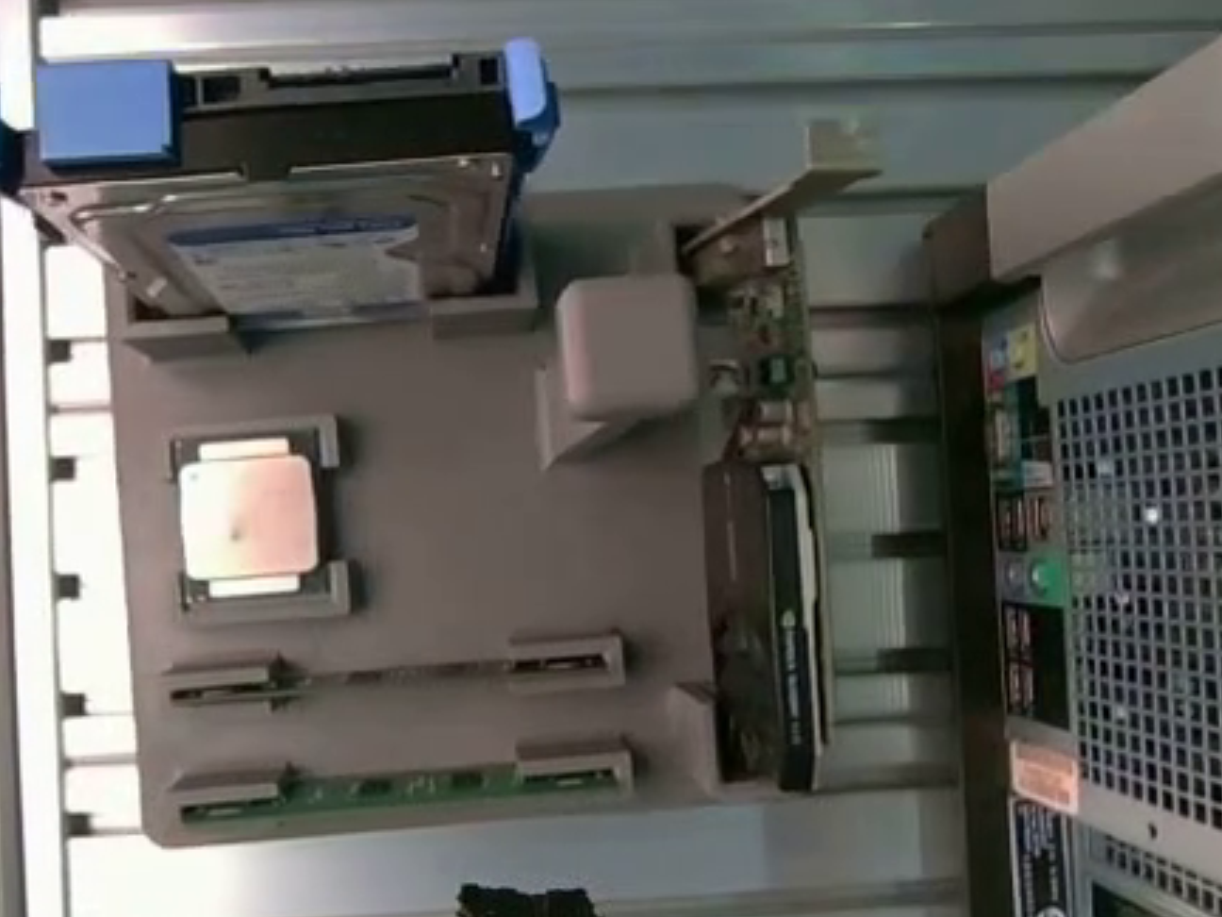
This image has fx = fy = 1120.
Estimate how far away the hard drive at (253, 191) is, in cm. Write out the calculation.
True size: about 10.5 cm
Edges: (20, 201), (521, 180)
Apparent size = sqrt((521 - 20)^2 + (201 - 180)^2) = 501 px
Depth = focal length * true size / apparent size = 1120 * 10.5 / 501 = 23.5 cm
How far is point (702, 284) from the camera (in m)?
0.34
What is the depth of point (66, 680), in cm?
37.2
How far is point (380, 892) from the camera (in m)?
0.37
